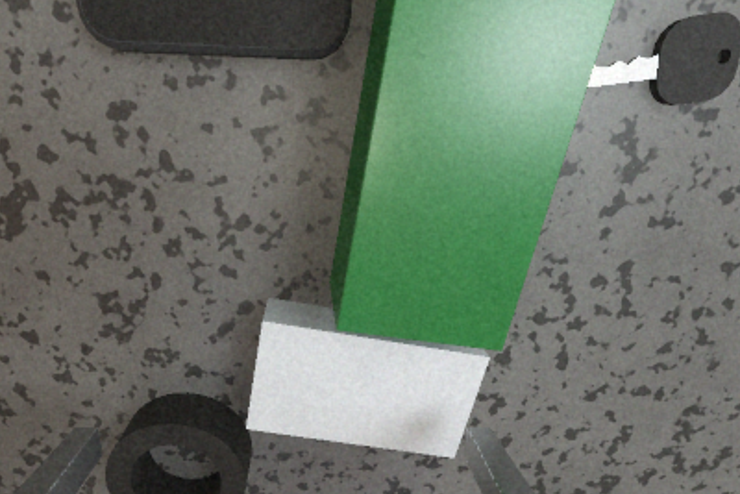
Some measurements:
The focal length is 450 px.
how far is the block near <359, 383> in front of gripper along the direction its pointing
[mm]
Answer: 16 millimetres.
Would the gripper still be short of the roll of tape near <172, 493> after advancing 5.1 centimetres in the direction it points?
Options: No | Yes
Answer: No
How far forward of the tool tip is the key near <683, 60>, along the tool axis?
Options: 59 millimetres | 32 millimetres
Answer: 32 millimetres
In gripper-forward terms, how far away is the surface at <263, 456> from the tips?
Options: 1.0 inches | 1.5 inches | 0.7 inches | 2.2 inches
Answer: 1.5 inches
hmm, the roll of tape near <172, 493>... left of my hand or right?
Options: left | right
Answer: left
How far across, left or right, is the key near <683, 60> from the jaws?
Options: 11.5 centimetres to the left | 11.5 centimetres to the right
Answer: 11.5 centimetres to the right
